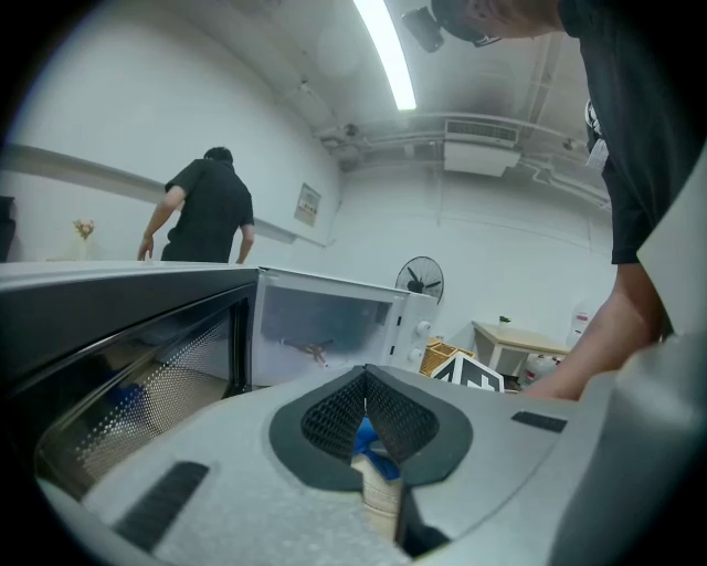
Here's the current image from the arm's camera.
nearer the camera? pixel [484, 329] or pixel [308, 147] pixel [484, 329]
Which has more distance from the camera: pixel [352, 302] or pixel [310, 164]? pixel [310, 164]
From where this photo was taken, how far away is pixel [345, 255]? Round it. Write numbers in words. two hundred eighty-four centimetres
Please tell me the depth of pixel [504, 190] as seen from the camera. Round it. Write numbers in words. one hundred eighty-five centimetres
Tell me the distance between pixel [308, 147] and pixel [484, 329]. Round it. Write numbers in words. three hundred thirty-six centimetres
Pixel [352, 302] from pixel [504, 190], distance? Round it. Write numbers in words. two hundred ninety-three centimetres
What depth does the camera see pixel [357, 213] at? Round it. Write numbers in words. two hundred eighty-one centimetres
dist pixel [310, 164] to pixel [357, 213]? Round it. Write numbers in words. one hundred twelve centimetres
